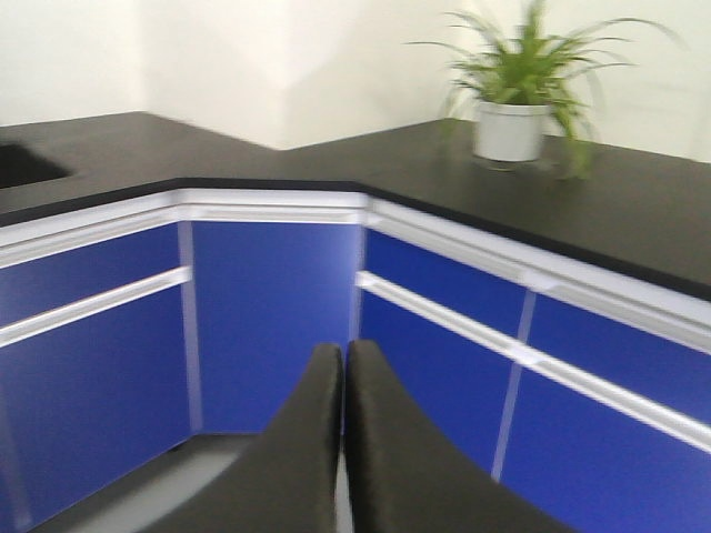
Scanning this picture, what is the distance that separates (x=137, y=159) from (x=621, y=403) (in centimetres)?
111.1

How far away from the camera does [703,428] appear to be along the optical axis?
2.583ft

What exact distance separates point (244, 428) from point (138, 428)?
0.256 m

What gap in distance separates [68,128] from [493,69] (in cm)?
116.6

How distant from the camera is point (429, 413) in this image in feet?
3.843

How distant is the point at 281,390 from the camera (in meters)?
1.337

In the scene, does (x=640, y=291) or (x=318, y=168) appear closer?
(x=640, y=291)

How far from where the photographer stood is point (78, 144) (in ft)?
4.627

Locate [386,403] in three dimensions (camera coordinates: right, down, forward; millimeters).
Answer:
(7, 26, 89)

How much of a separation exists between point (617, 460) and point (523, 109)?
2.411ft

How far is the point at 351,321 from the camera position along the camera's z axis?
4.136 ft

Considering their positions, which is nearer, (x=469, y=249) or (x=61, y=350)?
(x=469, y=249)

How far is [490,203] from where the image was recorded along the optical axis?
1.013m

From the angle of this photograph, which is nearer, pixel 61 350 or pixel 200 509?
pixel 200 509

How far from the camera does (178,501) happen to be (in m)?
1.336

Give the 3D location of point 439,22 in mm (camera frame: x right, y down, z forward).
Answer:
(276, -626, 1583)

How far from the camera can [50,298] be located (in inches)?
40.23
